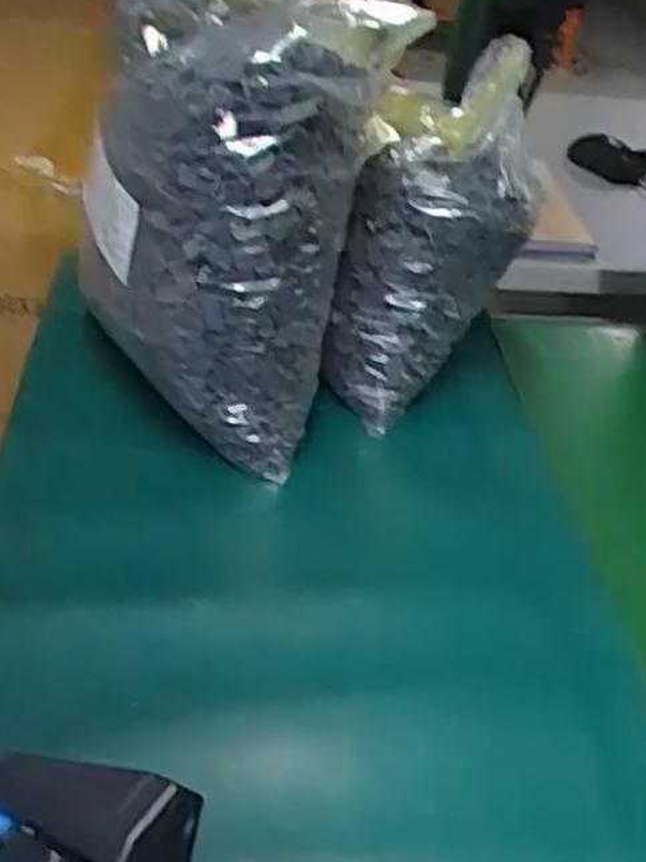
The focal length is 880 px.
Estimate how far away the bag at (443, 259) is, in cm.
59.6
